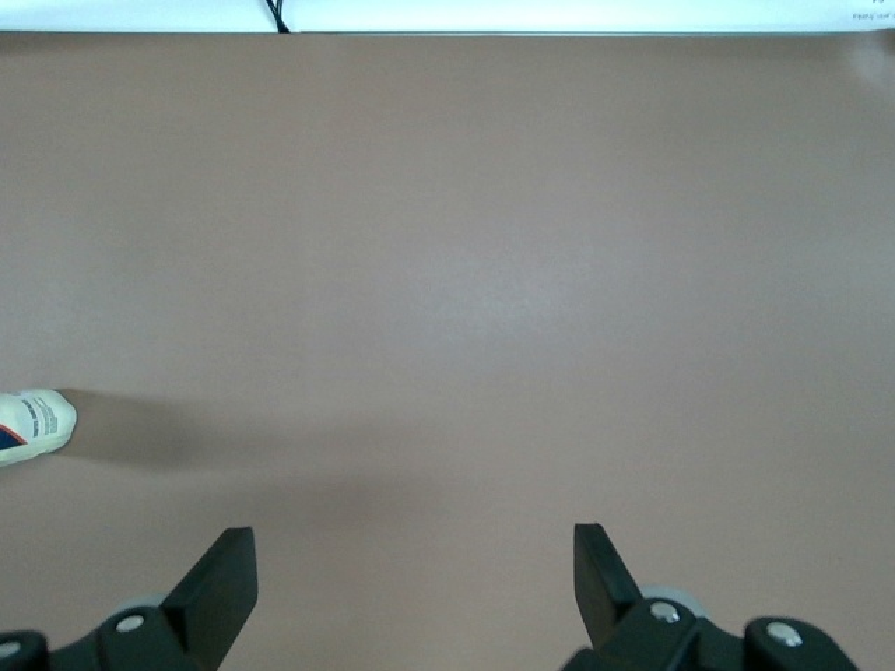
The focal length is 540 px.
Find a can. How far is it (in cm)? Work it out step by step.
Location: (31, 424)
Opposite edges: (38, 389), (38, 455)
Size in the image = 455 − 389 = 66 px
True size ≈ 6.9 cm
Depth = focal length × true size / size in the image = 540 × 6.9 / 66 = 56.5 cm
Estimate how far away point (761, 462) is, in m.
0.647
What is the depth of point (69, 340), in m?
0.607
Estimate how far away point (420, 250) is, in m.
0.630
